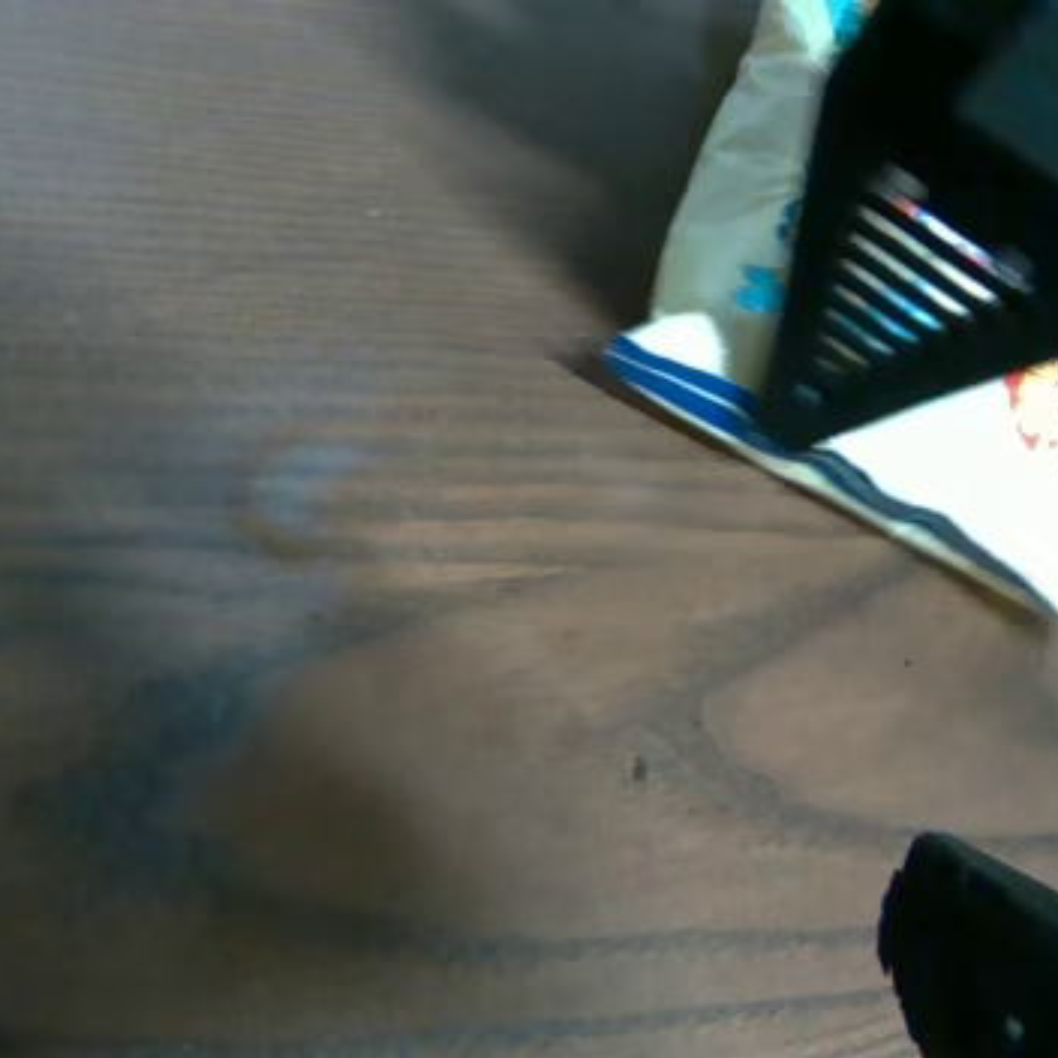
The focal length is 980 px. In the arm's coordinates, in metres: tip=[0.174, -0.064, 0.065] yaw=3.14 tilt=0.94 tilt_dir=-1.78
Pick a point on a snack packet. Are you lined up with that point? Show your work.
Snack packet: pixel (972, 452)
Going straight down, the gripper lands at: (272, 942)
Gap right in the picture ≈ 0.155 m
Gap up in the picture ≈ 0.109 m
Picture right, in the arm's axes = (cos(yaw), sin(yaw)) = (cos(3.14), sin(3.14)) = (-1.000, 0.002)
Picture up, in the arm's axes = (-sin(yaw), cos(yaw)) = (-0.002, -1.000)
Move = gap right * picture right + gap up * picture up = 0.155 * (-1.000, 0.002) + 0.109 * (-0.002, -1.000) = (-0.155, -0.109) m
Target = tip + move = (0.174, -0.064) + (-0.155, -0.109) = (0.019, -0.173) m
Length of the move = sqrt((-0.155)^2 + (-0.109)^2) = 0.189 m
Lined up (within 0.02 m)? 0.189 >= 0.02, so no
